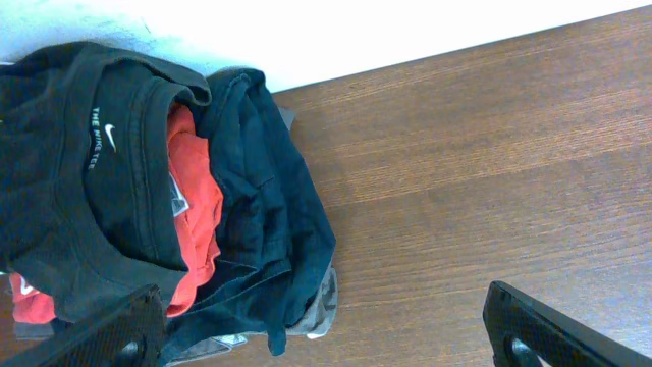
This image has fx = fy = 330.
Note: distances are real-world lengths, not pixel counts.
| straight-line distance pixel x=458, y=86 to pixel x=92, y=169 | 13.7 inches. |
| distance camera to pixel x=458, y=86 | 14.3 inches. |
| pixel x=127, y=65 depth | 9.6 inches. |
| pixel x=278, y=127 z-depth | 12.4 inches. |
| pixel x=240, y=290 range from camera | 10.7 inches. |
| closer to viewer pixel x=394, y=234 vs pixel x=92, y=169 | Pixel x=92, y=169. |
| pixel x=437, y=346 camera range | 12.2 inches. |
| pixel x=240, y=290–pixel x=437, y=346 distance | 7.5 inches. |
